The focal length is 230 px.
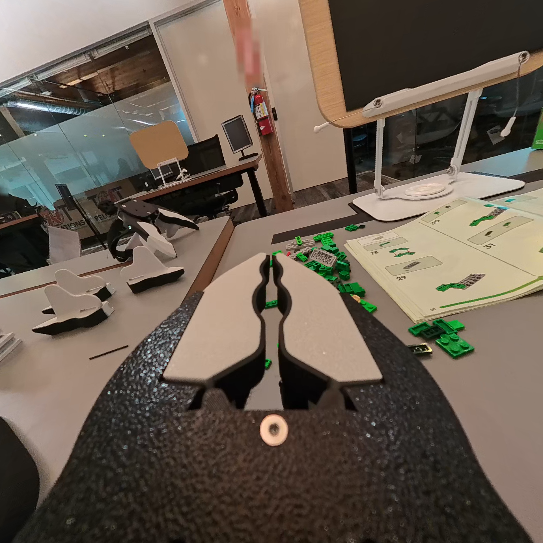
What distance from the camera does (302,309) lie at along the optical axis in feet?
0.286

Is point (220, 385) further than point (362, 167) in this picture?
No

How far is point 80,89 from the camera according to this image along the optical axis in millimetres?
3135

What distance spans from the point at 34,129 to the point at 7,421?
5085mm

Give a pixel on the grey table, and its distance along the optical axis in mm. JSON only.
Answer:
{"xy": [499, 411], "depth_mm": 129}

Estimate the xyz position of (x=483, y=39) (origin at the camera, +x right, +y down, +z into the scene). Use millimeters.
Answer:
(290, -317, 312)

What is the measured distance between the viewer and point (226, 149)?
11.240 feet

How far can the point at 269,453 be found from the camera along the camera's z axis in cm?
4.6

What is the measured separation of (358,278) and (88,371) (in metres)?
0.288

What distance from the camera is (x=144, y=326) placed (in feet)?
0.809

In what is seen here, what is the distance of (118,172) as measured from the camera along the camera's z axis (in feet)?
12.083

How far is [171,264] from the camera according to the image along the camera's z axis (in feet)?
1.269

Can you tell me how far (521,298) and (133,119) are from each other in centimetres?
442.0

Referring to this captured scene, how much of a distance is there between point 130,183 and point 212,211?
253.0 cm

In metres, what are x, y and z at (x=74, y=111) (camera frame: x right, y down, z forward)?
(-2.819, -2.289, 3.260)

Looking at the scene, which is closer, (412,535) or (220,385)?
(412,535)

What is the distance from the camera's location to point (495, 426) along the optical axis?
0.408 ft

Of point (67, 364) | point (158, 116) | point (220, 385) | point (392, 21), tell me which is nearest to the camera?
point (220, 385)
